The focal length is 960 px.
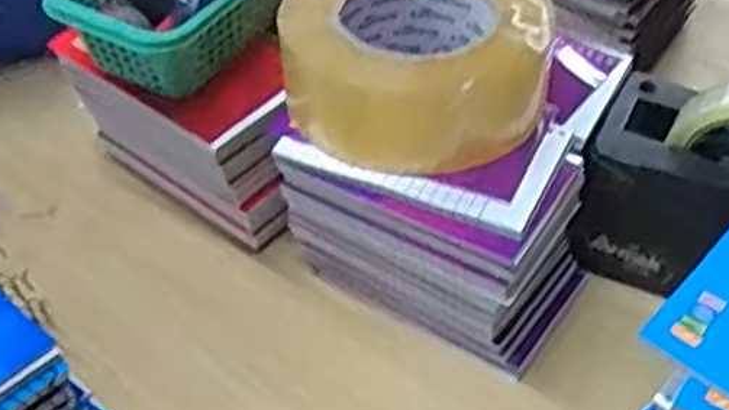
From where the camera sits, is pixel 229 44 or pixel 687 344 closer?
pixel 687 344

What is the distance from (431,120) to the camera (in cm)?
46.1

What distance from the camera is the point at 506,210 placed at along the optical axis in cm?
44.9

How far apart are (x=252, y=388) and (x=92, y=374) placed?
84 mm

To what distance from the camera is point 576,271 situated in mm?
534

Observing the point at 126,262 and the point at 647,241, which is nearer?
the point at 647,241

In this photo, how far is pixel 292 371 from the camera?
0.523 meters

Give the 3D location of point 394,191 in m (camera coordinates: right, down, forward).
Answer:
(0.015, -0.006, 0.465)

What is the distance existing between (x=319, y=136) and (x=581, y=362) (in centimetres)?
18.1

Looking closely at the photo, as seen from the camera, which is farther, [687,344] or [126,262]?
[126,262]

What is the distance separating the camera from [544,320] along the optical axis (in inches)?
20.14

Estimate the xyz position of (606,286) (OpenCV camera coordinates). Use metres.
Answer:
(0.137, 0.046, 0.532)

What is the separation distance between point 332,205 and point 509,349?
11.9 cm

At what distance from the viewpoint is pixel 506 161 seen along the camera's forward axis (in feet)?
1.528

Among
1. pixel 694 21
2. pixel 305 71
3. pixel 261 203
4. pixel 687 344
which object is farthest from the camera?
pixel 694 21

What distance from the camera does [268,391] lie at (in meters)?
0.512

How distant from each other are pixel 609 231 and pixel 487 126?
10.5 centimetres

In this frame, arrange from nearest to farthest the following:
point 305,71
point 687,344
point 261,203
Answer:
point 687,344
point 305,71
point 261,203

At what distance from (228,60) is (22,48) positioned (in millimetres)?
242

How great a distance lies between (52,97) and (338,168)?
27.1 centimetres

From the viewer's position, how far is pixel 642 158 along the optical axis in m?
0.495

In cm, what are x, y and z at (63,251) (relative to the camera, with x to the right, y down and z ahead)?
(-17.6, 2.8, 57.7)

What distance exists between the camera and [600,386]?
1.587 feet
